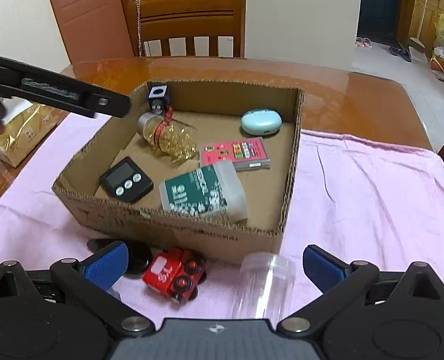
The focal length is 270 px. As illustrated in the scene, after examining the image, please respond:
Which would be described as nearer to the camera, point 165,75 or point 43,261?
point 43,261

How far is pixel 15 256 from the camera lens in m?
0.28

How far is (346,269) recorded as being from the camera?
0.09 meters

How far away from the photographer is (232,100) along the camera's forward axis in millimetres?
405

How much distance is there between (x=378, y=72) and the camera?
211.1 centimetres

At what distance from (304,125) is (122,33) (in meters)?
2.09

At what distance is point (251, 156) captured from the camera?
1.094 feet

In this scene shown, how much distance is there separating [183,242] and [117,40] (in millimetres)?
2167

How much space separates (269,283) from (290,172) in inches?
4.11

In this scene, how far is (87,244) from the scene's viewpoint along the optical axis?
0.29 m

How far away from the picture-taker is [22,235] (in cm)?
30.6

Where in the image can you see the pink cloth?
(371, 210)

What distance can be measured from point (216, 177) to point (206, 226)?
68 mm

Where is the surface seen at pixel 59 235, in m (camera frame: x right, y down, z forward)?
(-0.214, 0.073, 0.306)

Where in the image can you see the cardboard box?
(182,224)

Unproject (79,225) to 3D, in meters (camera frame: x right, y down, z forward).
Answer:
(-0.186, 0.059, 0.316)

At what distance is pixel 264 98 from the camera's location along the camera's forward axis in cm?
38.7

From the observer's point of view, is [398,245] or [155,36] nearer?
[398,245]

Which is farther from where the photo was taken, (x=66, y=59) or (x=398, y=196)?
(x=66, y=59)
